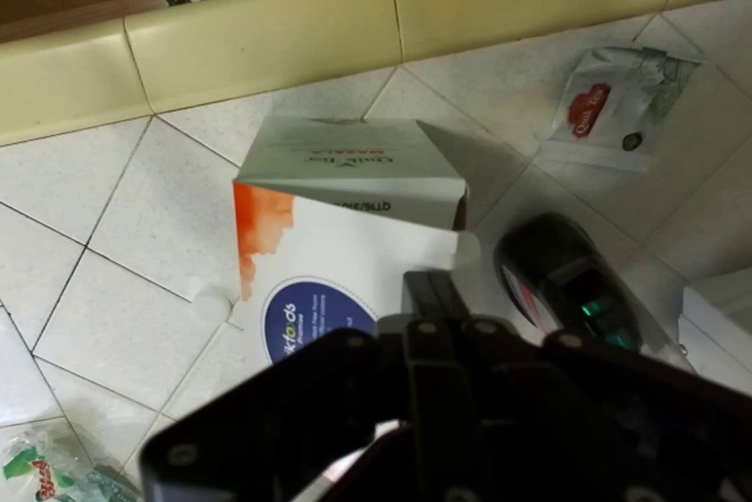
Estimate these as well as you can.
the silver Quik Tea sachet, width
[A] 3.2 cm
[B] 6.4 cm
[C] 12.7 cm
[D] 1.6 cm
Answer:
B
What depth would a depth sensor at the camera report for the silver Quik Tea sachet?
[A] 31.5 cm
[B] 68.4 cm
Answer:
A
